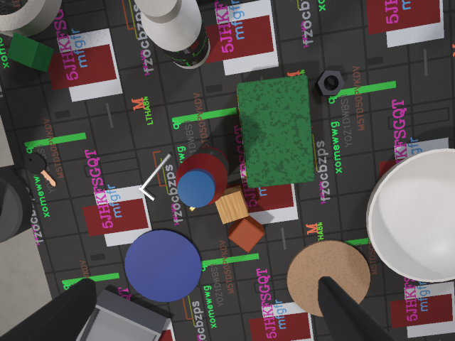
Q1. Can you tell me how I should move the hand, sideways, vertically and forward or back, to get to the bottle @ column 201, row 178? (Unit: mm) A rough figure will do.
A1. 14 mm left, then 21 mm up, then 121 mm forward.

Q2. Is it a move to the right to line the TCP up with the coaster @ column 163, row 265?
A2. No.

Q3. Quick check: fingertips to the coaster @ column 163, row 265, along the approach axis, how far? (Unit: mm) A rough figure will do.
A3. Approx. 239 mm.

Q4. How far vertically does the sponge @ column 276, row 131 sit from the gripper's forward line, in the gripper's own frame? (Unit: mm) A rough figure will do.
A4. 57 mm up.

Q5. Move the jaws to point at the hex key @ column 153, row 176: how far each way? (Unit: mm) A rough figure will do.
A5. 84 mm left, then 2 mm up.

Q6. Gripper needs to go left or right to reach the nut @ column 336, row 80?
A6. Right.

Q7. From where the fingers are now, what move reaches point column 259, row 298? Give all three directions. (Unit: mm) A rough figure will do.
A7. 47 mm right, then 159 mm down, then 241 mm forward.

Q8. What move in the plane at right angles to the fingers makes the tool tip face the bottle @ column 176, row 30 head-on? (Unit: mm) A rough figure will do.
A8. 31 mm left, then 134 mm up.

